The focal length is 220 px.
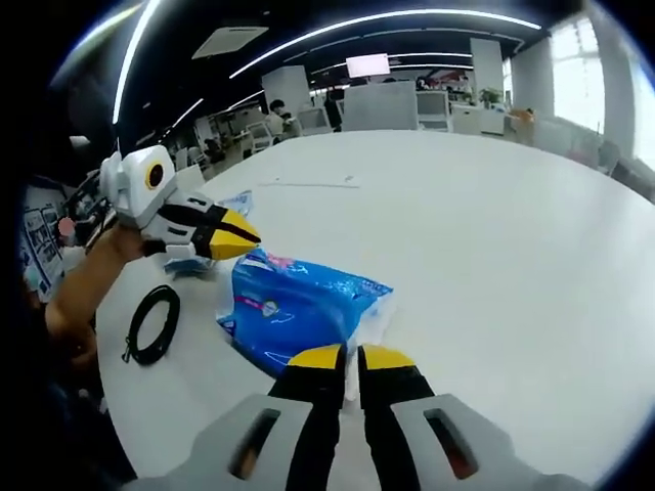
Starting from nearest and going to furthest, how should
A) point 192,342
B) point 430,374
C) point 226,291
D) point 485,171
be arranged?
point 430,374
point 192,342
point 226,291
point 485,171

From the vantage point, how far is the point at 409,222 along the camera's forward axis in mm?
274

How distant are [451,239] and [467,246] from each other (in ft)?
0.067

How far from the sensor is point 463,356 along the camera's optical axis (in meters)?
0.134

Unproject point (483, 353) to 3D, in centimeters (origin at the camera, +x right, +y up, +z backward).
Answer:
(10.6, -8.1, -13.1)

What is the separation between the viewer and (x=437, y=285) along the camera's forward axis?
7.52 inches

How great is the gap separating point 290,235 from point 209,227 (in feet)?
0.420

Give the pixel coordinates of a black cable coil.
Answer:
[151, 321]

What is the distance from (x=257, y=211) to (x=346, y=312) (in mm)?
330

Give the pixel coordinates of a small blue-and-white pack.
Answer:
(194, 262)

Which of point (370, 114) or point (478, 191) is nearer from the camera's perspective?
point (478, 191)

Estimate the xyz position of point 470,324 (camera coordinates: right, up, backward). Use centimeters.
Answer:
(10.3, -6.3, -15.3)

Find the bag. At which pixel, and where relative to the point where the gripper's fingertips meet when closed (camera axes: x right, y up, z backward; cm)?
(292,306), offset (-5.0, 1.5, -1.8)

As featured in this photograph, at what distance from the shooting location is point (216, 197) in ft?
1.726

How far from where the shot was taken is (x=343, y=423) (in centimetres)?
11.3

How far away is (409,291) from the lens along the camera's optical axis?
19.3cm

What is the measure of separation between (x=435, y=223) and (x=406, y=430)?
10.07 inches

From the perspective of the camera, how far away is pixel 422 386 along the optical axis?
0.069 m

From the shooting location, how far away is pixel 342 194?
1.206 ft

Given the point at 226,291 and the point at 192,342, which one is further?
the point at 226,291
